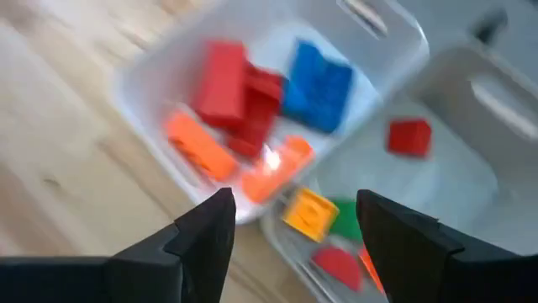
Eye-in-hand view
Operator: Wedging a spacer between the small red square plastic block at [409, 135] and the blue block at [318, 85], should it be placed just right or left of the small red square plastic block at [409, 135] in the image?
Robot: Left.
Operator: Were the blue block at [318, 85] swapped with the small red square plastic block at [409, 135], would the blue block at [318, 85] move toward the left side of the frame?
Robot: No.
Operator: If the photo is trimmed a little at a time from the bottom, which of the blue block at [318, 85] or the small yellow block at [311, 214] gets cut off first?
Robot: The small yellow block.
